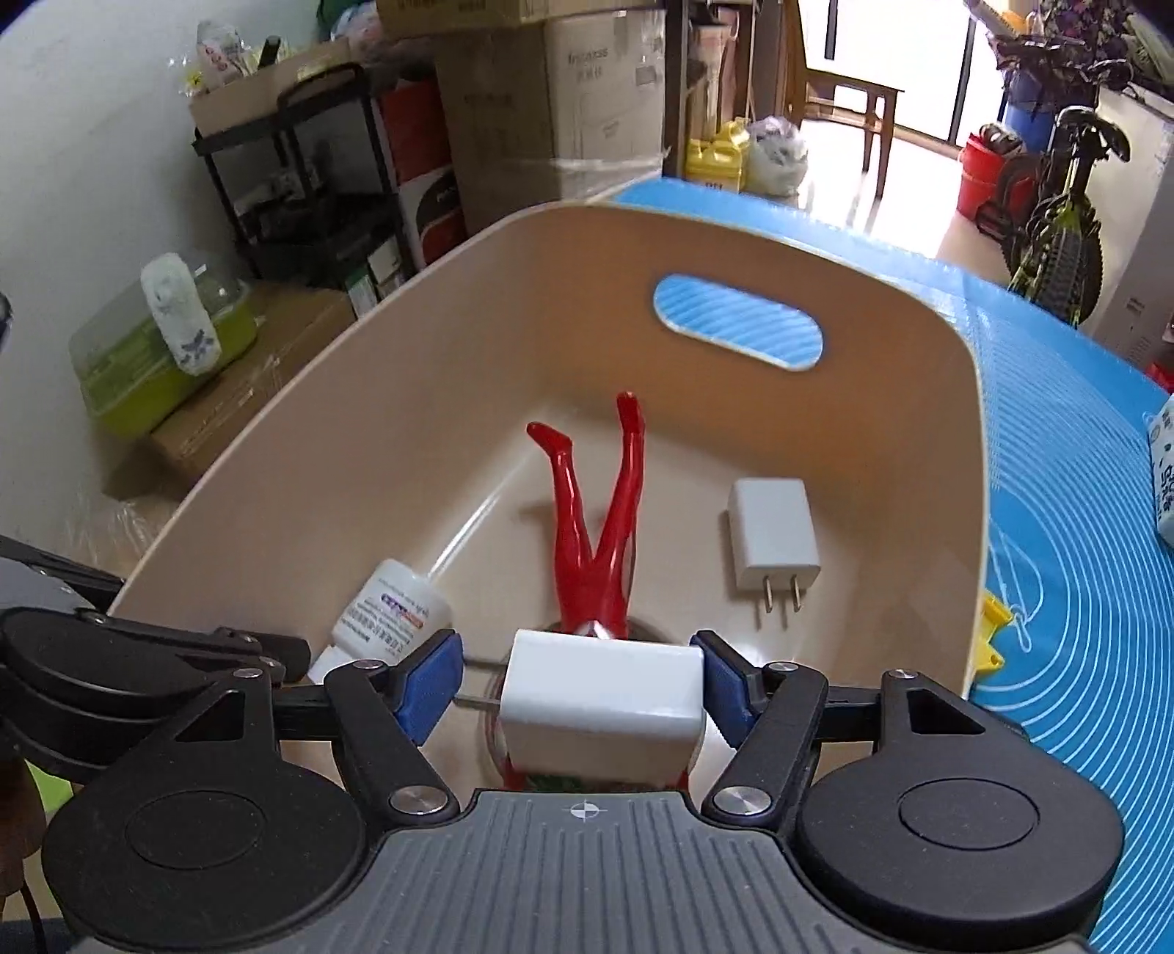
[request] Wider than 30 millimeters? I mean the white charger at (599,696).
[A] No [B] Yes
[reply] B
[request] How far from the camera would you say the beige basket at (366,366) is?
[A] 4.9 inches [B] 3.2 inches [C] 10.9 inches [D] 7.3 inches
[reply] D
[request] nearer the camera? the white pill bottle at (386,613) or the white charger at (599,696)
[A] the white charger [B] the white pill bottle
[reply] A
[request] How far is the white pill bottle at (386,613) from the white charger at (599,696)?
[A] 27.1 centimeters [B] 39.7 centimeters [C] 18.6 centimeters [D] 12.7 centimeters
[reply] D
